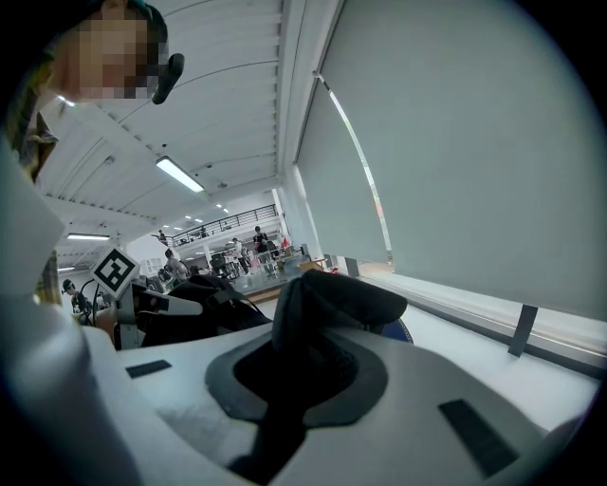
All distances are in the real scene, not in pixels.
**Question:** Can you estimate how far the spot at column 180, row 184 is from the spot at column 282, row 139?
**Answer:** My estimate is 7.1 ft.

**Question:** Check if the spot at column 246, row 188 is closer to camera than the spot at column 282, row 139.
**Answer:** No

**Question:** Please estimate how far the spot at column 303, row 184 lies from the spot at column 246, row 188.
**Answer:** About 5.5 ft apart.

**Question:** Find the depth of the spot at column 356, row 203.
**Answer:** Estimated at 3.8 ft.

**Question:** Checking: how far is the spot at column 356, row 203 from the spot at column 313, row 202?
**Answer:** It's about 3.9 ft.

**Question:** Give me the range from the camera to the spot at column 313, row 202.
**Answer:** I'd say 7.4 ft.

